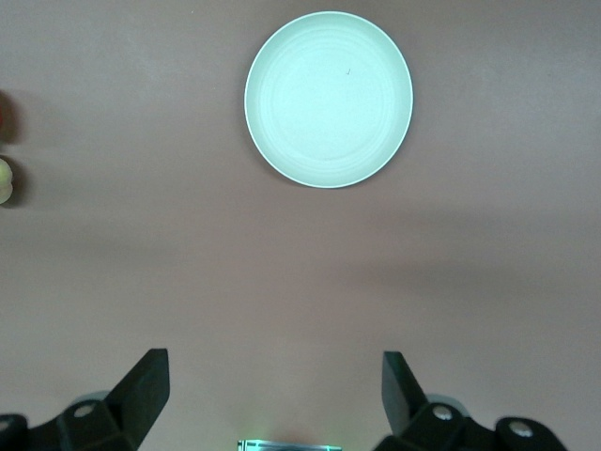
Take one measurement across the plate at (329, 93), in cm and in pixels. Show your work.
Physical span ~ 22.6 cm
Edge pixels: (244, 99), (412, 99)
Apparent span = 412 - 244 = 168 px
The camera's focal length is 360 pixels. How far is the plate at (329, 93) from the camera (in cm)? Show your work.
Depth = focal length * physical span / apparent span = 360 * 22.6 / 168 = 48.4 cm
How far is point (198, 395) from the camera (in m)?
0.632
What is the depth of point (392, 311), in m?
0.583
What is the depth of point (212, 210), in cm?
55.0
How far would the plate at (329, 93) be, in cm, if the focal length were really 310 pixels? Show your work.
Depth = focal length * physical span / apparent span = 310 * 22.6 / 168 = 41.7 cm
